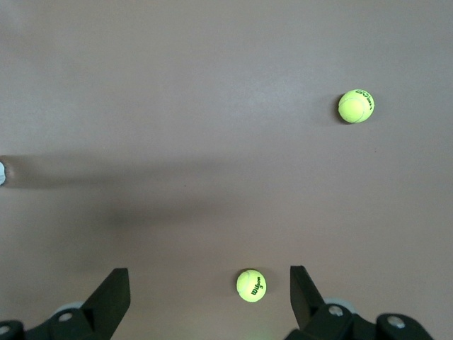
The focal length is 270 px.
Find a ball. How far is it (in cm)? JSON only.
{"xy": [356, 105], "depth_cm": 53.1}
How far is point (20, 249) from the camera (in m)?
0.652
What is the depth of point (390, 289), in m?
0.663
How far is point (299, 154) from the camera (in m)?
0.606
